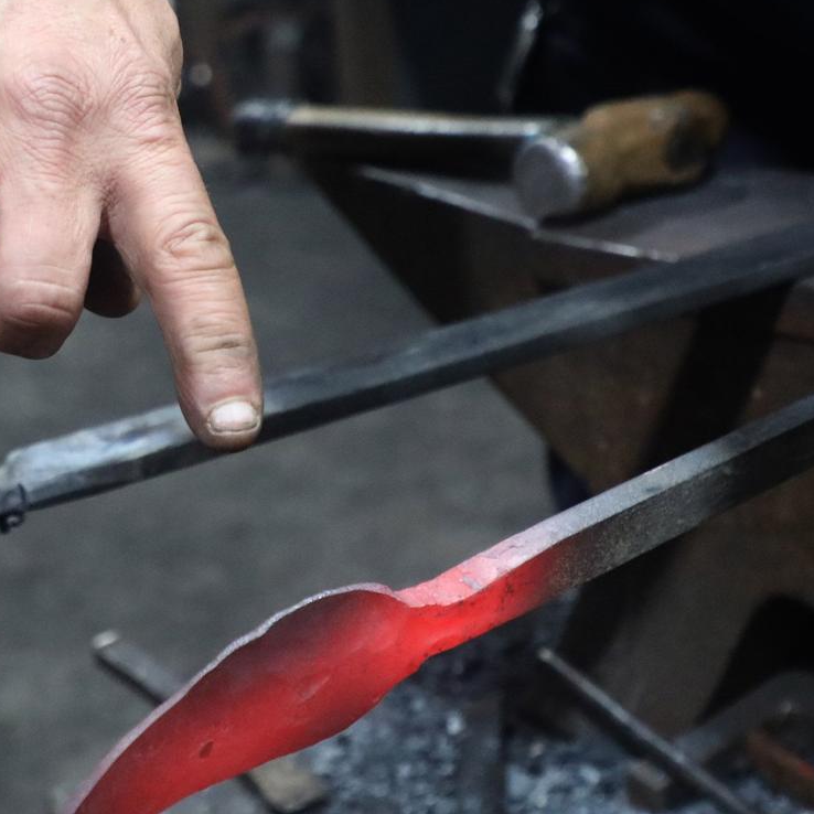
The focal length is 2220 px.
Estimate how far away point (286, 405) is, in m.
0.689
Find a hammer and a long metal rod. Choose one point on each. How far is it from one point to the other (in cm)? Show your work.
Hammer: at (510, 142), depth ≈ 93.7 cm
Long metal rod: at (618, 301), depth ≈ 74.6 cm
Offset in the image plane ≈ 7.4 cm
Depth offset = 93.7 − 74.6 = 19.1 cm
Total distance = √(offset in the image plane² + depth offset²) = √(7.4² + 19.1²) = 20.5 cm
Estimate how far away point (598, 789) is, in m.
0.881
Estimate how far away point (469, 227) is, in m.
0.912
